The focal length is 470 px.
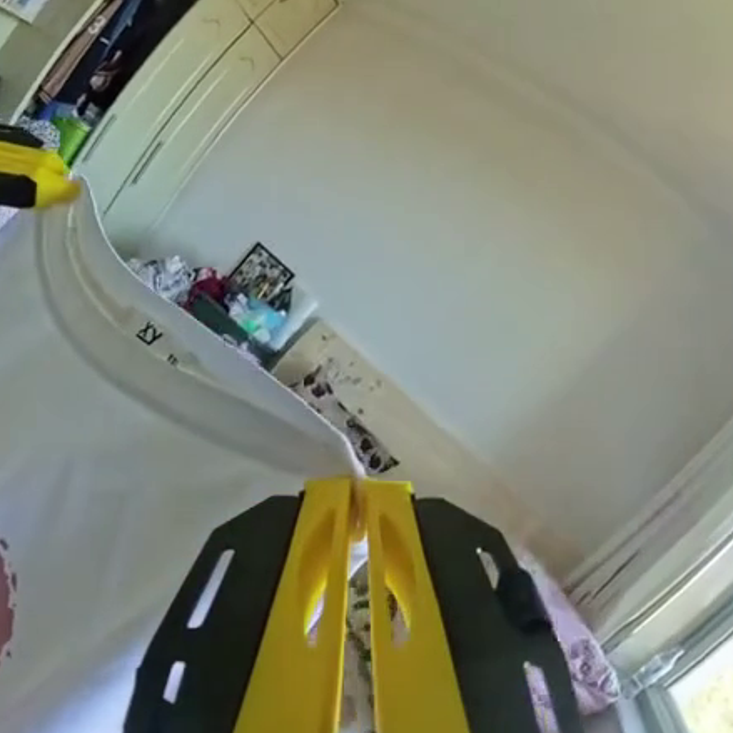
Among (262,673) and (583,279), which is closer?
(262,673)

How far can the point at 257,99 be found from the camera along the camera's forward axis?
8.571 feet

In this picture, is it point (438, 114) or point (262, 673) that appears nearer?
point (262, 673)

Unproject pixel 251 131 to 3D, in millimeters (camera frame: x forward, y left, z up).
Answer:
(2624, 650, 1408)

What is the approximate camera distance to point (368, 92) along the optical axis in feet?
7.879

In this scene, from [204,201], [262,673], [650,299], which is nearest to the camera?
[262,673]

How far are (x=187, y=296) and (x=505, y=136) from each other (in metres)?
1.758

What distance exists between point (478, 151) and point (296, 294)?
1.189 meters

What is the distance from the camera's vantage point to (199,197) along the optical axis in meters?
2.719

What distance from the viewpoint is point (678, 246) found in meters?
1.910

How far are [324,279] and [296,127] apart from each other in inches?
35.90

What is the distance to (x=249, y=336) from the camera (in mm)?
2368

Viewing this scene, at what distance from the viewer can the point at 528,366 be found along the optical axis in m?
2.173

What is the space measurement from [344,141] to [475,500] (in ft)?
6.543

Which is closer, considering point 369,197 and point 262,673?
point 262,673

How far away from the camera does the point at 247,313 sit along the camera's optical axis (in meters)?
2.423

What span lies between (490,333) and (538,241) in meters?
0.494

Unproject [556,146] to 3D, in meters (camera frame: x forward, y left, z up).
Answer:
(2.098, -0.887, 1.095)

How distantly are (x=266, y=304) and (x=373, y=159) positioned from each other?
93.6 cm

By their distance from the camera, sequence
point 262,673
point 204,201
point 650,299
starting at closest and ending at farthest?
point 262,673
point 650,299
point 204,201

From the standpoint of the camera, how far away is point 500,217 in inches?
86.48

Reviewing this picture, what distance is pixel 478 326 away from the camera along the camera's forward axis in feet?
7.384

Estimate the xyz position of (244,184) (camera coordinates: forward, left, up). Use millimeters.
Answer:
(2631, 681, 1070)
